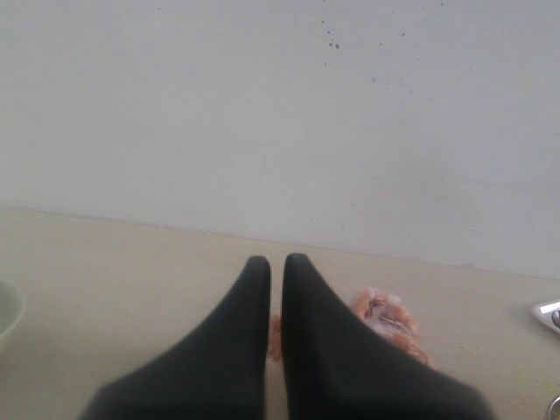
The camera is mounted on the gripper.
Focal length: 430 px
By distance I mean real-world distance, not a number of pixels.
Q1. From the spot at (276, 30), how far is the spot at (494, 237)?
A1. ~49.1 cm.

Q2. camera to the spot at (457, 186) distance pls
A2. ~69.6 cm.

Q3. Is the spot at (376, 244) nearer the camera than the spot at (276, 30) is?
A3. No.

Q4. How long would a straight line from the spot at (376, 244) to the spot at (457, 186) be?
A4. ~15.9 cm.

